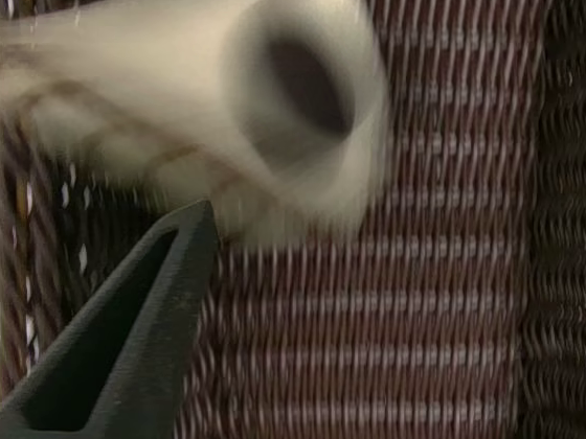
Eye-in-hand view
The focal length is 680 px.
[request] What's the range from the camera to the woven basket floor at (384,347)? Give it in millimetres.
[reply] 275 mm
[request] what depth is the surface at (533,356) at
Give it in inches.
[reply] 10.4 in
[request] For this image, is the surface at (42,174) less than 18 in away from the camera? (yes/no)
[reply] yes
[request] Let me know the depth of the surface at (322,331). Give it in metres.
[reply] 0.275 m
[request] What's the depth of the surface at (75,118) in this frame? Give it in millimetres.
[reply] 190 mm
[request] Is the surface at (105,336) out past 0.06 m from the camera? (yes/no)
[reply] yes
